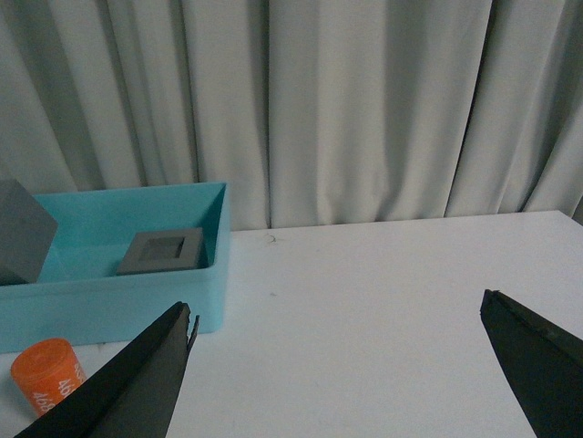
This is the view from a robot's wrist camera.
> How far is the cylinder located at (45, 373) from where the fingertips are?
31.0 cm
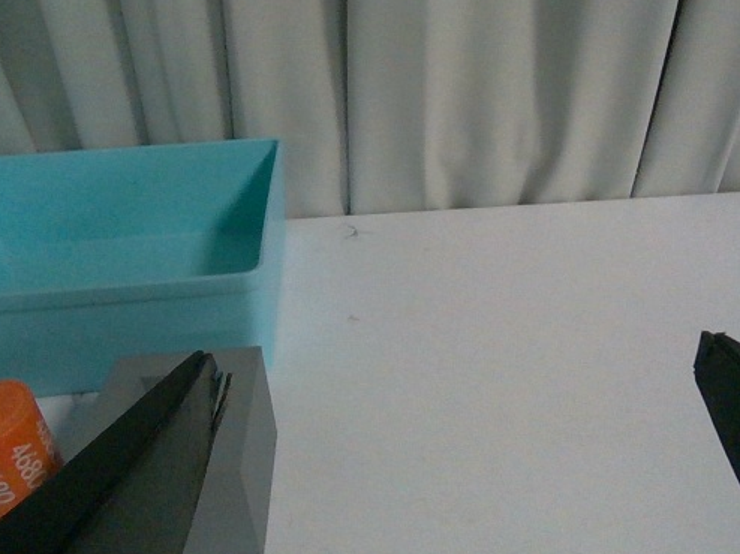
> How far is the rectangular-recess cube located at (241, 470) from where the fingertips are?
23.5 cm
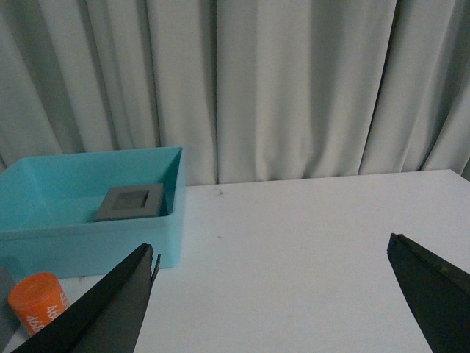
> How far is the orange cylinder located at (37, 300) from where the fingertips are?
31.0 cm
